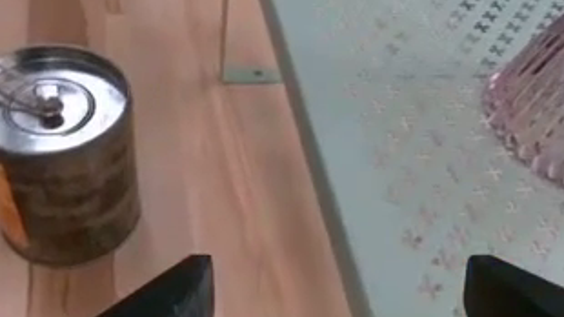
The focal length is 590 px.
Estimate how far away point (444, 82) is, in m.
0.222
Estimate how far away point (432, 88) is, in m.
0.218
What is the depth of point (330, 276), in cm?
33.6
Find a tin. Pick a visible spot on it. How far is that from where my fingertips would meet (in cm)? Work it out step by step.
Where the fingertips would meet: at (353, 277), depth ≈ 10.9 cm
Tin: at (42, 95), depth ≈ 27.1 cm
Ahead = object depth - fingertip depth = 27.1 - 10.9 = 16.2 cm
Right of the fingertips ≈ -12.7 cm
Down from the fingertips ≈ -5.6 cm
Total distance = sqrt(ahead^2 + right^2 + down^2) = sqrt(16.2^2 + (-12.7)^2 + (-5.6)^2) = 21.3 cm
